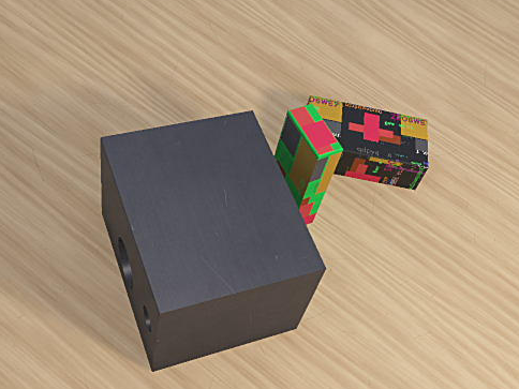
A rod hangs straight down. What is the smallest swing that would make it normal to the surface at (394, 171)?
Approximately 90 degrees
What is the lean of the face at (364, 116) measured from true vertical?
Approximately 90 degrees
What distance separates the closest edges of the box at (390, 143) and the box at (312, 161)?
Approximately 0.013 metres
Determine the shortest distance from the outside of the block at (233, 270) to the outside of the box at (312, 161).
Approximately 0.016 metres
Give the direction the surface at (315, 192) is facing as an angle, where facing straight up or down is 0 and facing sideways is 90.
Approximately 90 degrees
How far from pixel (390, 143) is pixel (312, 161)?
Approximately 0.087 metres
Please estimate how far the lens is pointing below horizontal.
Approximately 54 degrees
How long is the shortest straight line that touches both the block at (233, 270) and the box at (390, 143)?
Approximately 0.041 metres
